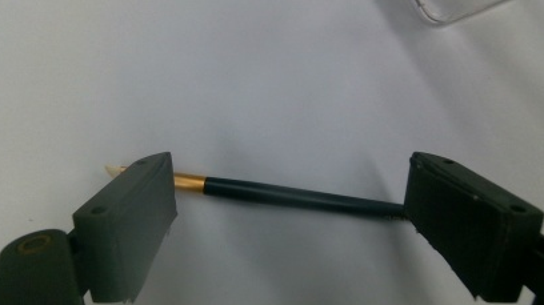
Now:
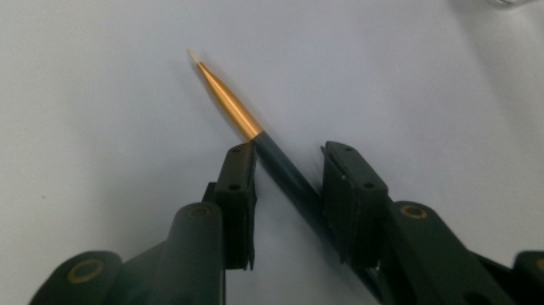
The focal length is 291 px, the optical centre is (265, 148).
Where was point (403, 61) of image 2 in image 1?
[351, 78]
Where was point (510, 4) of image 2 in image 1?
[442, 23]
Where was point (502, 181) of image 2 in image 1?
hidden
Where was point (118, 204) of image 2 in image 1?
hidden
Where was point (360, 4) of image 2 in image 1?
[309, 31]
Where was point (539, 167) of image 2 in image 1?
[486, 166]
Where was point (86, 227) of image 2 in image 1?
hidden
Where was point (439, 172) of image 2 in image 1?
[393, 177]
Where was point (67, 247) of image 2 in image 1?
hidden
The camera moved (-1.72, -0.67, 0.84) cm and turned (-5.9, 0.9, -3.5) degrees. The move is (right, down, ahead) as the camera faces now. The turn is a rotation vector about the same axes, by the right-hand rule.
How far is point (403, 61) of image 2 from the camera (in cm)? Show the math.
Match in image 1: (351, 78)
Lens distortion: small
Without the rotation = (351, 78) rotated by (5.9, -0.9, 3.5) degrees = (354, 51)
Shift in x = 354 - 403 = -49 px
Pixels from centre = 354 - 265 = 89 px
Depth = (focal length · move right - pixels from centre · move ahead) / shift = (291 · (-1.72) - 89 · 0.84) / (-49) = (-500.52 - 74.76) / (-49) = -575.28 / (-49) = 11.7 cm
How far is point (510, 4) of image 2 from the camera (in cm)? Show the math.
Match in image 1: (442, 23)
Lens distortion: small
Without the rotation = (442, 23) rotated by (5.9, -0.9, 3.5) degrees = (453, -1)
Shift in x = 453 - 510 = -57 px
Pixels from centre = 453 - 265 = 188 px
Depth = (focal length · move right - pixels from centre · move ahead) / shift = (291 · (-1.72) - 188 · 0.84) / (-57) = (-500.52 - 157.92) / (-57) = -658.44 / (-57) = 11.6 cm
